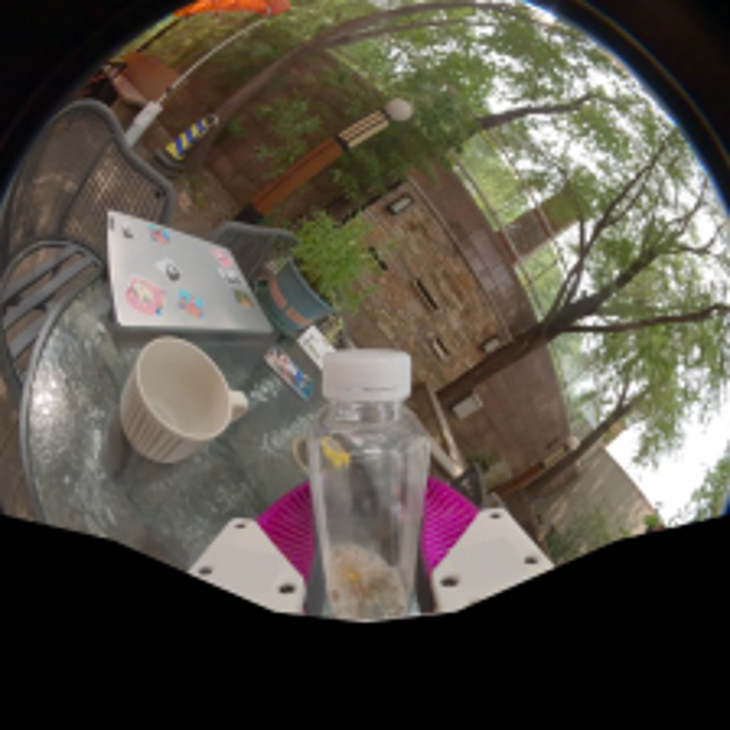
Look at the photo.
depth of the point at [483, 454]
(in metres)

4.03 m

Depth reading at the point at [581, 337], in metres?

3.35 m

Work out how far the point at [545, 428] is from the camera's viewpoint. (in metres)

3.92 m

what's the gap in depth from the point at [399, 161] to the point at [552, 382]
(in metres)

1.36 m

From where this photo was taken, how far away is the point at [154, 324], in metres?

0.24 m

